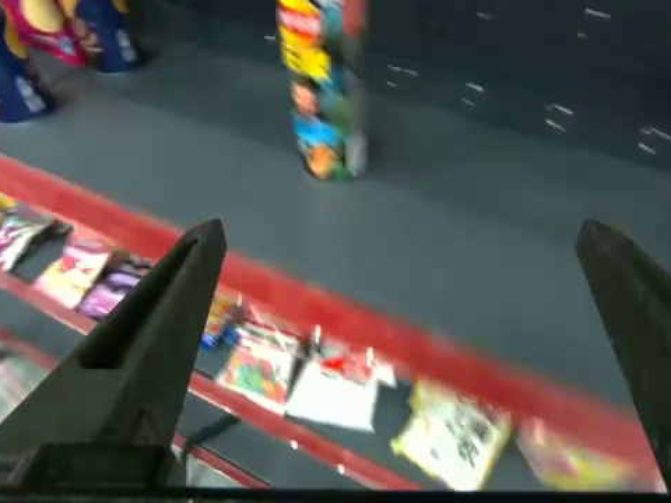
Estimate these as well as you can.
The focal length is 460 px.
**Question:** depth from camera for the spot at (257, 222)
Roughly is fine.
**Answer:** Roughly 17 in.

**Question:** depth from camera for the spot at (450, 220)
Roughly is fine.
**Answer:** Roughly 16 in.

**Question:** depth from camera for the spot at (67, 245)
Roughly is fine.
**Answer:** Roughly 37 in.

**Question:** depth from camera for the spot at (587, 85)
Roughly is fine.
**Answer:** Roughly 18 in.

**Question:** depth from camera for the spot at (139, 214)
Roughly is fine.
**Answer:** Roughly 17 in.

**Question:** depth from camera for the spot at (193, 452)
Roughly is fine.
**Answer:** Roughly 42 in.

